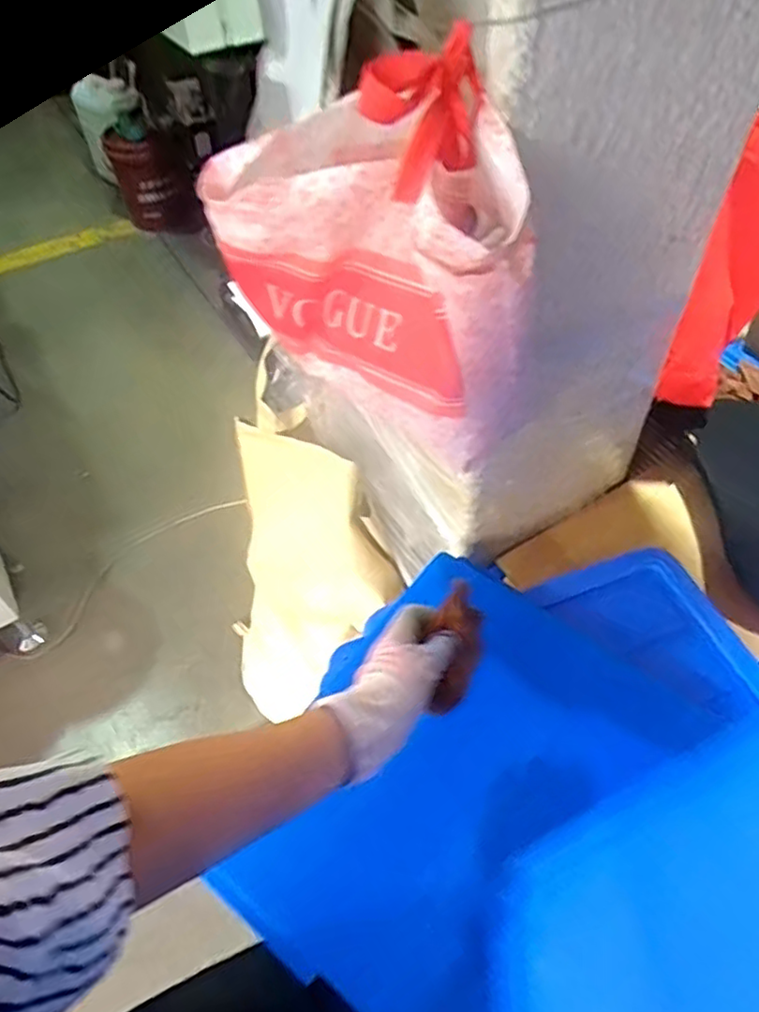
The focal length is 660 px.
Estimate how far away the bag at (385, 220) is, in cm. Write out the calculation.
Edge pixels: (307, 116), (466, 471)
True size ≈ 33.0 cm
Apparent size = √((466 − 307)² + (471 − 116)²) = 389 px
Depth = focal length × true size / apparent size = 660 × 33.0 / 389 = 56.0 cm
